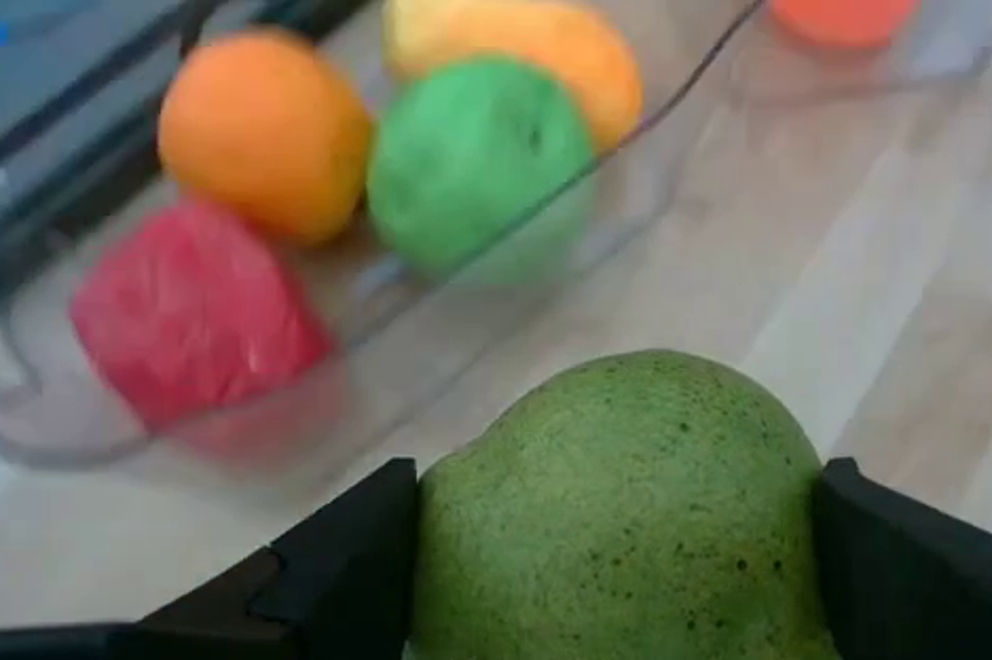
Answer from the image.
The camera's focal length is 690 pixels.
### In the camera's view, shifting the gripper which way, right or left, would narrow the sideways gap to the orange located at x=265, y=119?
Left.

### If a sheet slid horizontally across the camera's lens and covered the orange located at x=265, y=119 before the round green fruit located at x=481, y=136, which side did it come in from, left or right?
Left.

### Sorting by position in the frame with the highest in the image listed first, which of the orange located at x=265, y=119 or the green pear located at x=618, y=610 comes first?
The orange.

